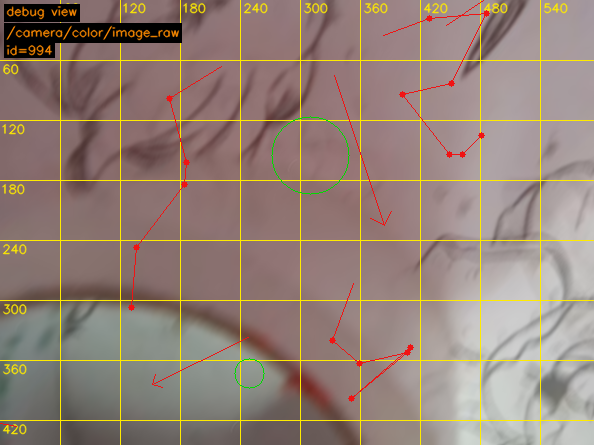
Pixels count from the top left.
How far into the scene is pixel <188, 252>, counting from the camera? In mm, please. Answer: 86
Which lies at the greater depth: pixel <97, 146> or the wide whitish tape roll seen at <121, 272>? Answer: pixel <97, 146>
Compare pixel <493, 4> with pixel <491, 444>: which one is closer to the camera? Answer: pixel <493, 4>
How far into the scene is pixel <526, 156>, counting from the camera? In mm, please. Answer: 113
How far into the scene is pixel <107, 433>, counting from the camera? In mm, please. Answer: 151
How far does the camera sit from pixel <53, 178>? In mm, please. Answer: 139
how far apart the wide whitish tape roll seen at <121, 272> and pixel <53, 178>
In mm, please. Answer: 59
